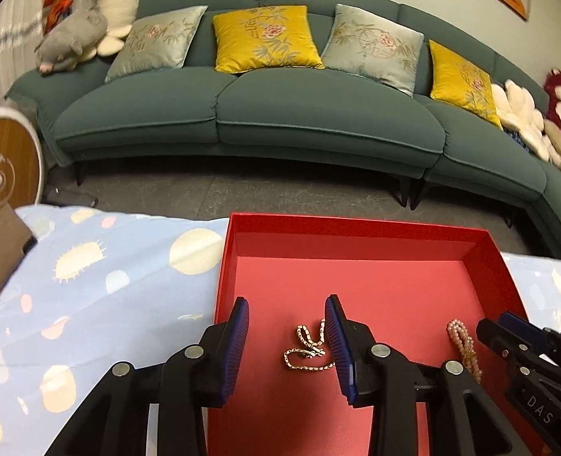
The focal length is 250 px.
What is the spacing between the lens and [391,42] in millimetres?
762

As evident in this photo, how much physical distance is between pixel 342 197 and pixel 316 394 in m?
0.842

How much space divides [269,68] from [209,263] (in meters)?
0.877

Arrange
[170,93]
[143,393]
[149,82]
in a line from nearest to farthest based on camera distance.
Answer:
[143,393] → [170,93] → [149,82]

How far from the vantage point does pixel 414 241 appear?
0.204 metres

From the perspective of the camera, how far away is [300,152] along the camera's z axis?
72.0 cm

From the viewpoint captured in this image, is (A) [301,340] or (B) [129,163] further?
(B) [129,163]

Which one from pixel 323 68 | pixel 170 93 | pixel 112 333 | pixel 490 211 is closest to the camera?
pixel 112 333

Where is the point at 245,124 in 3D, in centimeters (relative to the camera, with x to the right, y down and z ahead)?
(-9.8, -28.6, 64.9)

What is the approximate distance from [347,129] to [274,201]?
362 mm

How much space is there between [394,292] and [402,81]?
1007 millimetres

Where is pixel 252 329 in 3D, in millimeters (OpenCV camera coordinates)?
(-20, 72, 166)

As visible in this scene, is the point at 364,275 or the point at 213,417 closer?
the point at 213,417

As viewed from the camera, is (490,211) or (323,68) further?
(490,211)

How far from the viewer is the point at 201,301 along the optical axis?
17.9 cm

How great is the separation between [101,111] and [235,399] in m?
0.904

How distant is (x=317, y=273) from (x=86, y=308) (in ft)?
0.662

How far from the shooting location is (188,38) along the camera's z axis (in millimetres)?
792

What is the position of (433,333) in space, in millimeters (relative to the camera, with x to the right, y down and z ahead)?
(128, 86, 168)

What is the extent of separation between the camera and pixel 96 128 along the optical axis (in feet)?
2.050

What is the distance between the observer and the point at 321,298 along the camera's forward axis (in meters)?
0.188

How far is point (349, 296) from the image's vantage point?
19.1 cm

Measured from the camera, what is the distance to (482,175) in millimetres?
658
